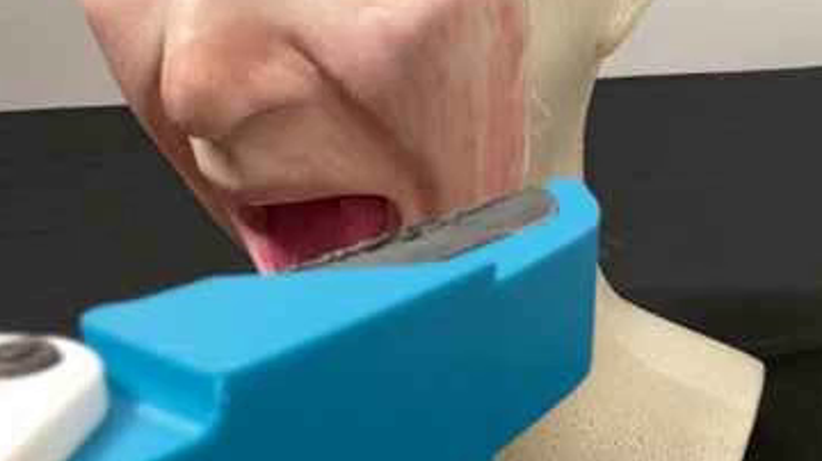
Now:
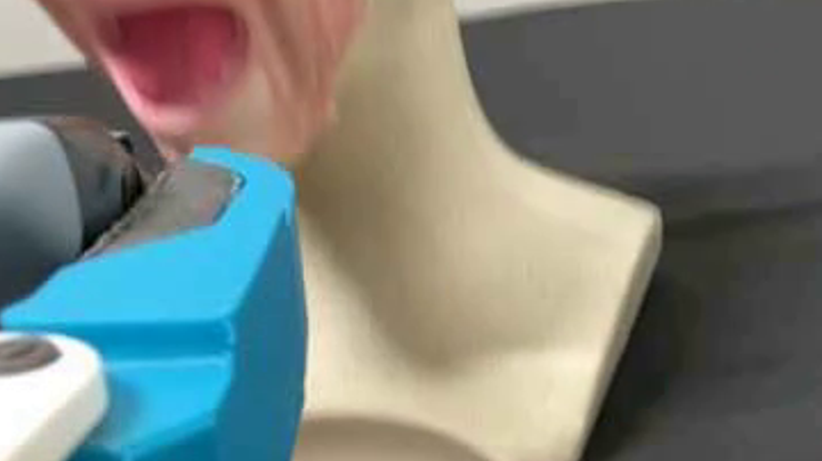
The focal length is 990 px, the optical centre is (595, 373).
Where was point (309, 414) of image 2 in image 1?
out of view
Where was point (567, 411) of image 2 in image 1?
out of view
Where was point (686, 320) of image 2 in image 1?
out of view
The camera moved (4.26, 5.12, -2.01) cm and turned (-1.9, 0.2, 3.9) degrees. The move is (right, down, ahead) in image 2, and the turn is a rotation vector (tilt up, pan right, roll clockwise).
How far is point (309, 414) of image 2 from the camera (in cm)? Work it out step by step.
In image 1: out of view, so can't triangulate
Depth ≈ 35.2 cm
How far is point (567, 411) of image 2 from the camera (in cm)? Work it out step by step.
In image 1: out of view, so can't triangulate
Depth ≈ 38.1 cm
